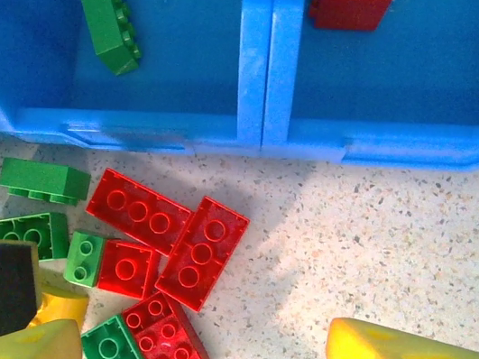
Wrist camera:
Moving the red bricks at x=201, y=252 only sideways to close the gap with the red brick at x=350, y=4, does it go left or right?
right
To switch this shot from landscape to portrait, suppose you rotate it a quarter turn to the right, clockwise. Would the red brick at x=350, y=4 then sit below or above the red bricks at x=201, y=252?
below
